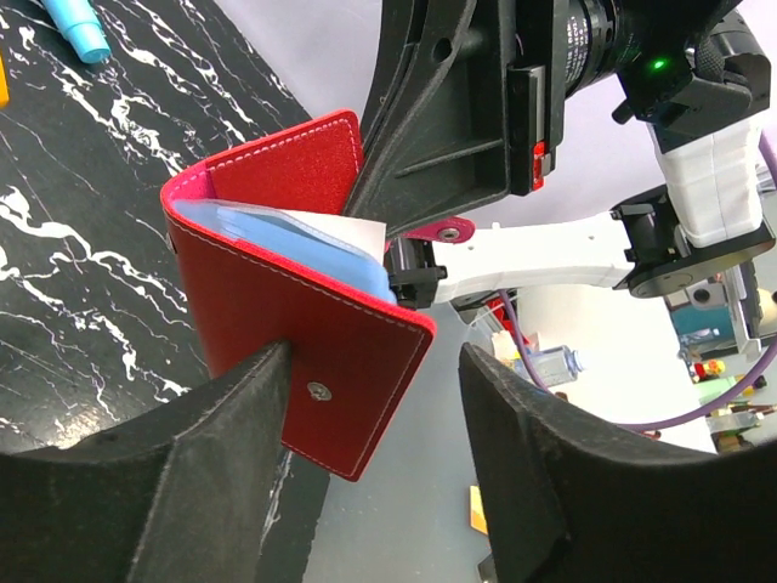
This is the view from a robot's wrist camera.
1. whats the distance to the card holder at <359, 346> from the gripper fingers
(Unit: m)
The fingertips are 0.021m from the card holder at <359, 346>.
